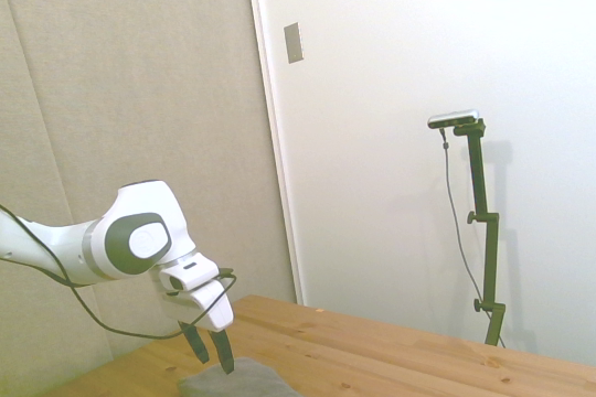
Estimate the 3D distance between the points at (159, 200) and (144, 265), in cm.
11.1
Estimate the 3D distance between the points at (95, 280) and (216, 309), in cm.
18.0
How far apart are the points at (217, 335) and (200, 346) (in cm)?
11.0
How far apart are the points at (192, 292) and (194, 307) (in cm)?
4.6
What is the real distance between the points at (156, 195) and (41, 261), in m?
0.182
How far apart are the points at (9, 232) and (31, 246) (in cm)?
3.6
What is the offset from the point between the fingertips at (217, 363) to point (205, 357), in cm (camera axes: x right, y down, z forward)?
-2.9, -0.3, 2.8
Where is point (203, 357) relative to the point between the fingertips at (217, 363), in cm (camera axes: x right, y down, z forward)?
-3.2, -0.4, 2.5
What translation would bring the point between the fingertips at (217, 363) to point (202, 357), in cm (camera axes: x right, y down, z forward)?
-3.4, -0.4, 2.3
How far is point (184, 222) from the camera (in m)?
0.711
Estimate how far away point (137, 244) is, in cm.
60.7
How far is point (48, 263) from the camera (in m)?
0.625
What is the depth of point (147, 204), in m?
0.654
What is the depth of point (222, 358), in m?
0.740
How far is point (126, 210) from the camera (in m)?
0.626
